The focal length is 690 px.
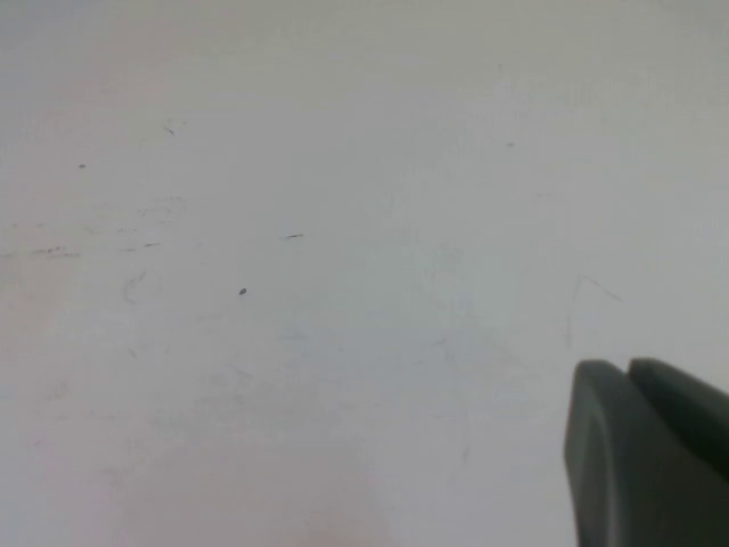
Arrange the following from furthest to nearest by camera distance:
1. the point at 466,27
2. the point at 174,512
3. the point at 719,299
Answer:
the point at 466,27, the point at 719,299, the point at 174,512

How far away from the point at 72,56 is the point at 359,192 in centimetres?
32.5

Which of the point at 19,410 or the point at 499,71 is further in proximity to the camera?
the point at 499,71

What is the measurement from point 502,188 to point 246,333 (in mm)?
170

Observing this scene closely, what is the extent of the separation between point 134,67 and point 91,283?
260mm

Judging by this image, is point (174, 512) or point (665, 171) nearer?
point (174, 512)

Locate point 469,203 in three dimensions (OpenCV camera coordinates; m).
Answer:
(0.061, -0.048, 0.389)

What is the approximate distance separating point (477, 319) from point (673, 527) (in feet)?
0.838

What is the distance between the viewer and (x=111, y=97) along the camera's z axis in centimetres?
52.3

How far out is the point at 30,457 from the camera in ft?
0.943

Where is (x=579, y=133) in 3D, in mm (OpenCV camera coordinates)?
(134, -96, 431)

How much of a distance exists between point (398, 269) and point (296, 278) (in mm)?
52

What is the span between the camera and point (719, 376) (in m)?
0.286

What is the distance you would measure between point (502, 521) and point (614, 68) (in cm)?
35.6

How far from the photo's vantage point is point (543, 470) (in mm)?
262

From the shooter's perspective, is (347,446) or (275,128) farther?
(275,128)

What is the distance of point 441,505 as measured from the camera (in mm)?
256

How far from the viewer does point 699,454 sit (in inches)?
3.39

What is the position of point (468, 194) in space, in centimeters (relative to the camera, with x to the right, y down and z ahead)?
(6.1, -5.4, 39.6)

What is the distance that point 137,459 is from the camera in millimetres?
281

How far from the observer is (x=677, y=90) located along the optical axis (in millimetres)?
456

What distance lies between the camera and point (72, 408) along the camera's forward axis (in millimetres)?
304

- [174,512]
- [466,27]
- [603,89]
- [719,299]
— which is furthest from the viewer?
[466,27]
